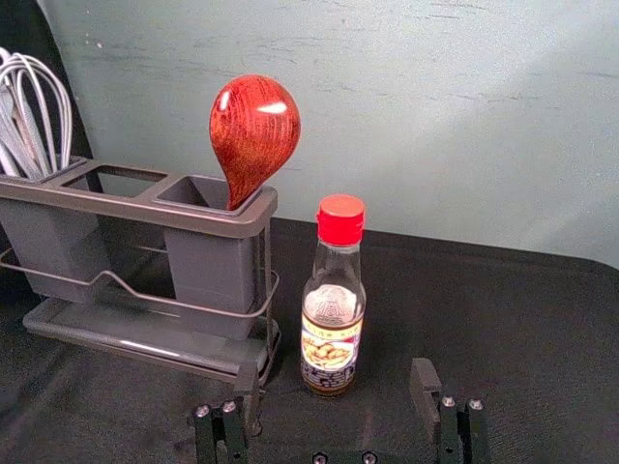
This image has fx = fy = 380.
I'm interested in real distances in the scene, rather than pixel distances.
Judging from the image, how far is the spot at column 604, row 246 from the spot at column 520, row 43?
around 47.3 centimeters
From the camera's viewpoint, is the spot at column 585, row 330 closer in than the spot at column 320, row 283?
nope
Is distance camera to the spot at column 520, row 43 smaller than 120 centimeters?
yep
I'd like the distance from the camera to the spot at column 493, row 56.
around 66.3 centimeters
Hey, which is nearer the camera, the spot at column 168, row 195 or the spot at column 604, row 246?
the spot at column 168, row 195
